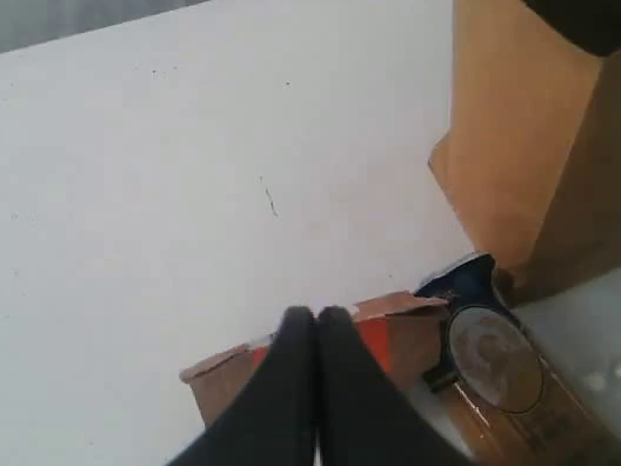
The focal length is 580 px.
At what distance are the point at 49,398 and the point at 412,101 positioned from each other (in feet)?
1.26

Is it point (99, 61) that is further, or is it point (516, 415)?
point (99, 61)

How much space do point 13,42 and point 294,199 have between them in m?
0.41

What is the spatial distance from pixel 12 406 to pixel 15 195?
0.18 m

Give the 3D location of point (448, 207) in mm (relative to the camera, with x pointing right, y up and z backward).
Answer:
(114, 21, -480)

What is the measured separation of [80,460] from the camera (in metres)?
0.41

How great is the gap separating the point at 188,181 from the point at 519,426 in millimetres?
318

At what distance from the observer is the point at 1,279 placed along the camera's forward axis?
47.3 cm

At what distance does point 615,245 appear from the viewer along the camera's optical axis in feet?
1.33

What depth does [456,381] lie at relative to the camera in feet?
1.29

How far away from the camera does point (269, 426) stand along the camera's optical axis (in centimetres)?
7.6

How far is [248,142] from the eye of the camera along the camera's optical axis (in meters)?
0.52

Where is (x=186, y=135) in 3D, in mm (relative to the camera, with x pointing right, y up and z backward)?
(-114, 90, -529)

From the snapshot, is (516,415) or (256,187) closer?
(516,415)

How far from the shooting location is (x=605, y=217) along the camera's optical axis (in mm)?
355

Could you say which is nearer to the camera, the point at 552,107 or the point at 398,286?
the point at 552,107

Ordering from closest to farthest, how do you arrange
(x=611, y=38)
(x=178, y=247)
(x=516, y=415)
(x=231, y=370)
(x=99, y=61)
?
(x=611, y=38) → (x=231, y=370) → (x=516, y=415) → (x=178, y=247) → (x=99, y=61)

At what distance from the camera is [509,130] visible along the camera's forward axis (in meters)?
0.33

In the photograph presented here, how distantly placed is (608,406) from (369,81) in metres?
0.33

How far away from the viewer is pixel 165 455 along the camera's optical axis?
0.40 metres

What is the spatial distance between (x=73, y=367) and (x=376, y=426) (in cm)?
40.9

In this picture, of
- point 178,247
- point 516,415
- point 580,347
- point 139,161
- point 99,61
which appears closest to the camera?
point 516,415

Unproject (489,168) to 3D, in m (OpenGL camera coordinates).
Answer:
(0.117, 0.042, -0.377)
